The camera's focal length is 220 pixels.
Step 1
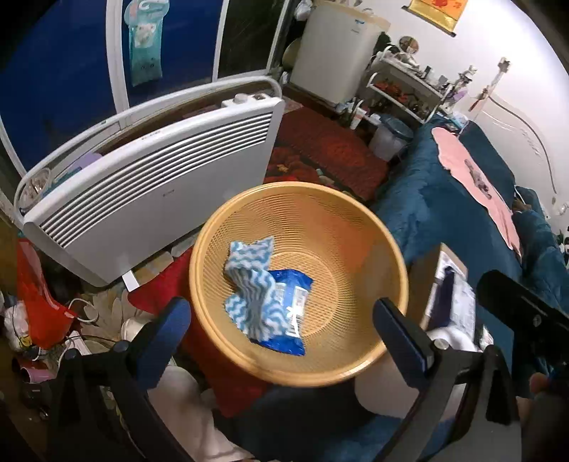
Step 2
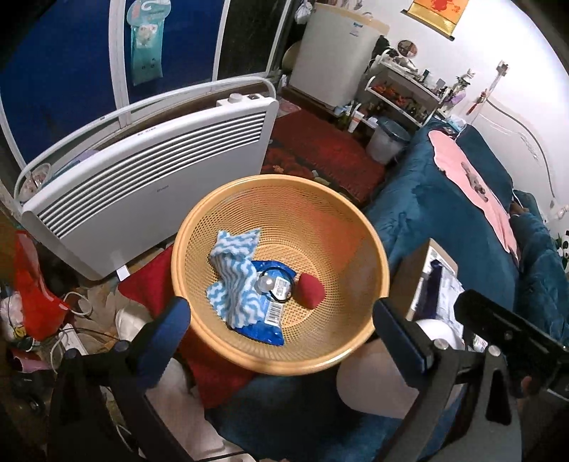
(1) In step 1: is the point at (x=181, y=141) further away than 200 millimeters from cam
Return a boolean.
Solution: true
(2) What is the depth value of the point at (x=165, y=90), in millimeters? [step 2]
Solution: approximately 890 millimeters
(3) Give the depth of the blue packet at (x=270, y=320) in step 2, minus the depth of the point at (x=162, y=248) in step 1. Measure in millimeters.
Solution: -460 millimeters
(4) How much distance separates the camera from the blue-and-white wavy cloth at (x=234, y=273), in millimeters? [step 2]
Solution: approximately 276 millimeters
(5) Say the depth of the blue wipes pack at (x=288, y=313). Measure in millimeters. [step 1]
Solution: approximately 270 millimeters
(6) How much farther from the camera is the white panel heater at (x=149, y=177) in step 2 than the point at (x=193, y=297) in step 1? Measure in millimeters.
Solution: 228 millimeters
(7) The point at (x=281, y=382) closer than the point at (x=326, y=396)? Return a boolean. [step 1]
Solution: true
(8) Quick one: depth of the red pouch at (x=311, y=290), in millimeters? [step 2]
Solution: approximately 308 millimeters
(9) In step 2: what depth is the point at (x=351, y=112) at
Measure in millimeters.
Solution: approximately 1399 millimeters
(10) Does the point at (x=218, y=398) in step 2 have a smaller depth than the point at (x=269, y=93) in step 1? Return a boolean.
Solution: true
